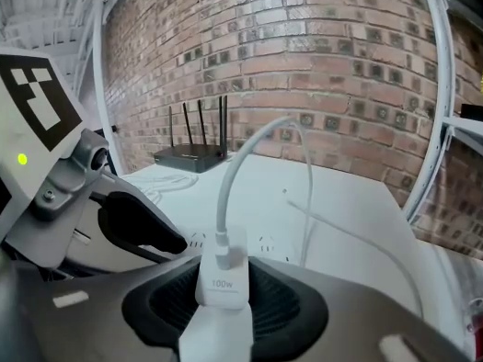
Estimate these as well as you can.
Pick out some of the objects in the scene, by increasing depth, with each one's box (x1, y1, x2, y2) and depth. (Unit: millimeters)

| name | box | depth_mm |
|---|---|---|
| white charging cable | [215, 116, 313, 270] | 68 |
| white charging cable | [124, 174, 199, 205] | 327 |

